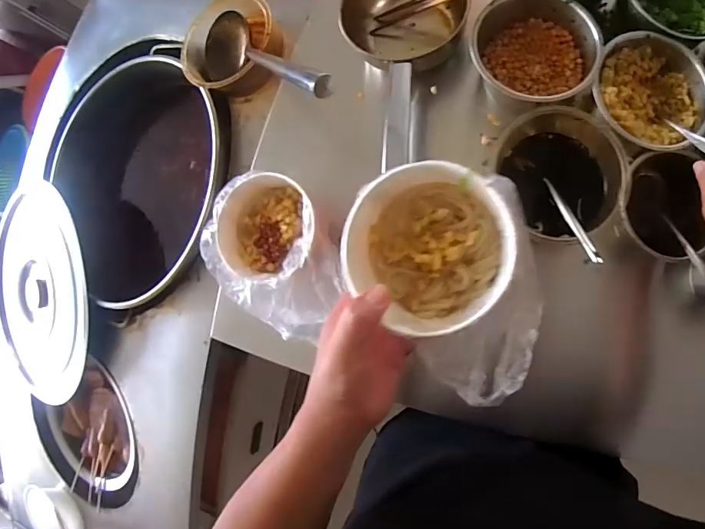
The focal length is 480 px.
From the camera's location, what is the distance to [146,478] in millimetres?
738

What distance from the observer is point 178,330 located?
70.6 cm

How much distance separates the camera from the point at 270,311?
0.547 metres

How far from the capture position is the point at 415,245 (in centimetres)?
37.4

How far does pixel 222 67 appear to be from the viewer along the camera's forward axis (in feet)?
2.257

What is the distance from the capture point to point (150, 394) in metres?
0.714

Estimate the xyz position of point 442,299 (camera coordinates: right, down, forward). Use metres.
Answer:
(0.072, 0.028, 0.376)

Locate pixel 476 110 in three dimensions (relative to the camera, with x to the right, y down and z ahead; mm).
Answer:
(167, -217, 629)

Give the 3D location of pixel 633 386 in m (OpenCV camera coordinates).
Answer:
(0.444, 0.205, 0.653)

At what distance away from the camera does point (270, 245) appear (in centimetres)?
55.7

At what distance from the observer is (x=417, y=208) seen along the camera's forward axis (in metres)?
0.375

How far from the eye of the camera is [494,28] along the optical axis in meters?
0.538
